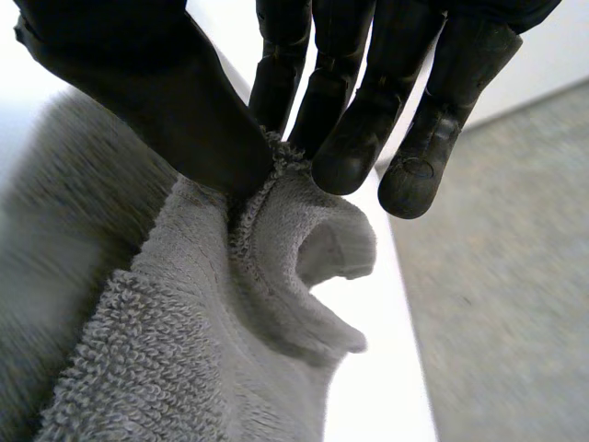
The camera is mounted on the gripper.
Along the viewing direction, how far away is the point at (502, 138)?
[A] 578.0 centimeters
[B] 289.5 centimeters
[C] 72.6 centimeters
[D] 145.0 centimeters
C
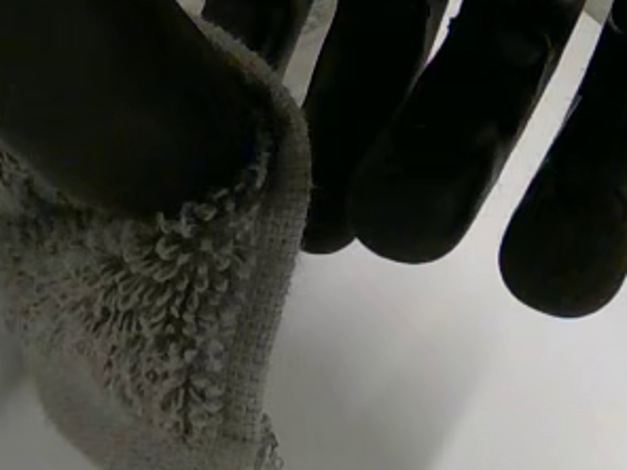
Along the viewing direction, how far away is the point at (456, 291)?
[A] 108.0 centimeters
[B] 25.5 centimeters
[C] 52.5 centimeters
B
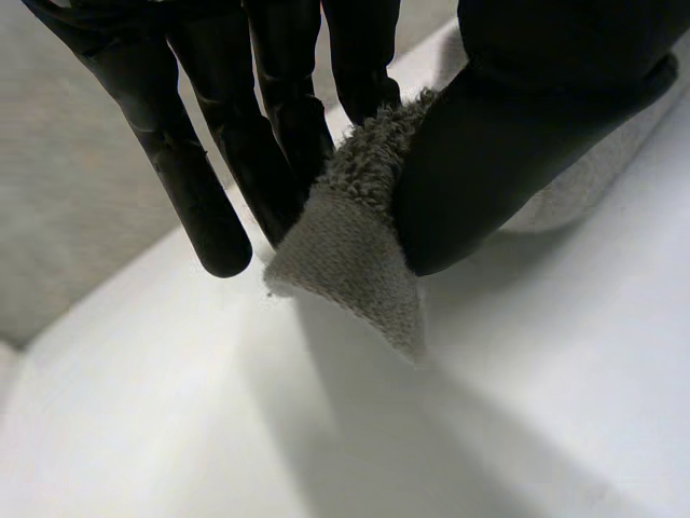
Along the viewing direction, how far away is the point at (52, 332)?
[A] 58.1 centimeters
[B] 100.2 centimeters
A
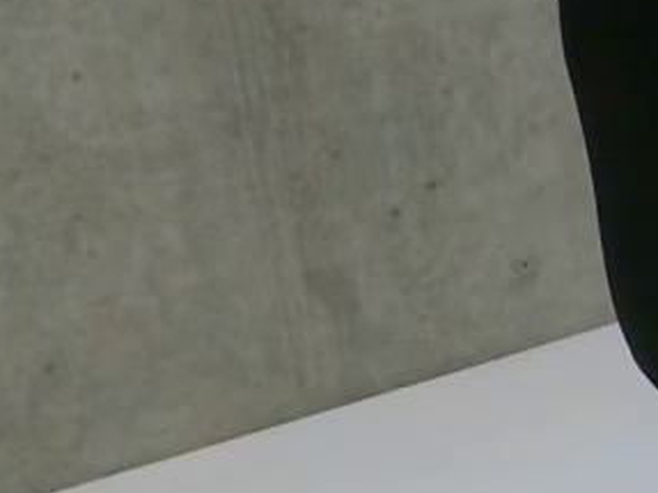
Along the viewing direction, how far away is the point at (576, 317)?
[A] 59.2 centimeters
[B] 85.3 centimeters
B
